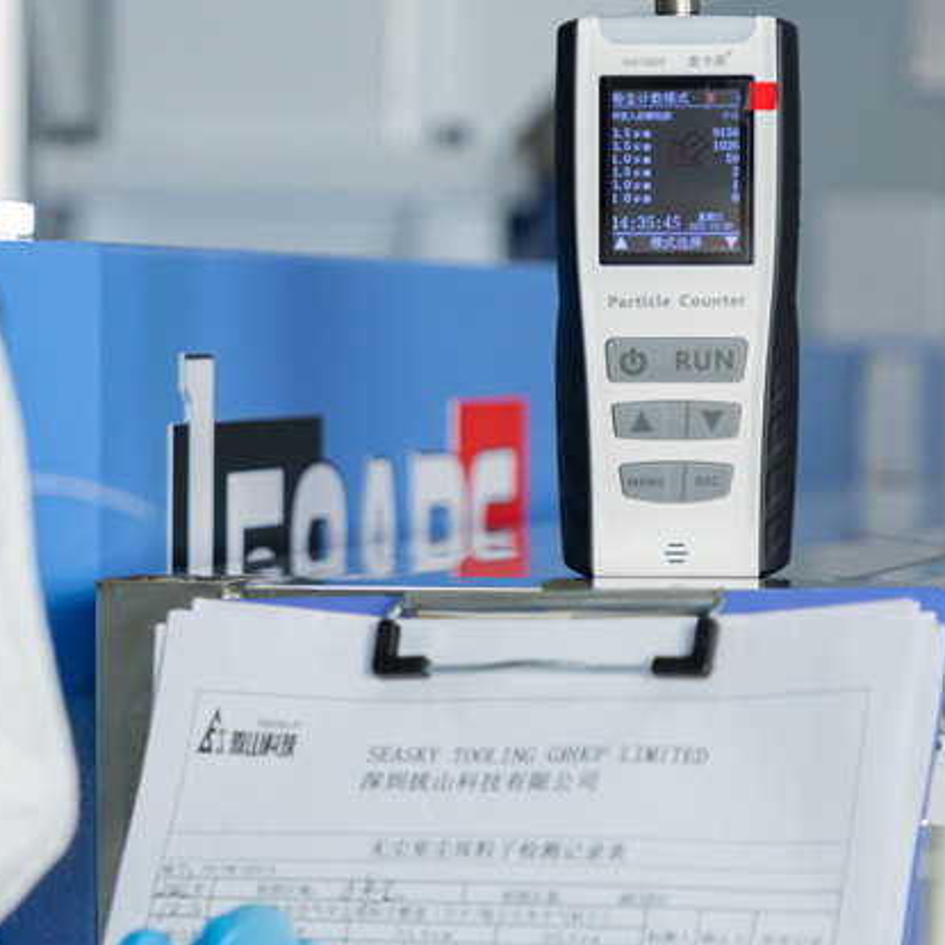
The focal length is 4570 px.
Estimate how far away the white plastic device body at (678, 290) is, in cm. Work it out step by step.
Opposite edges: (678, 0), (678, 576)
Actual size ≈ 17.2 cm
Size in the image = 576 − 0 = 576 px
Distance = focal length × actual size / size in the image = 4570 × 17.2 / 576 = 136.5 cm
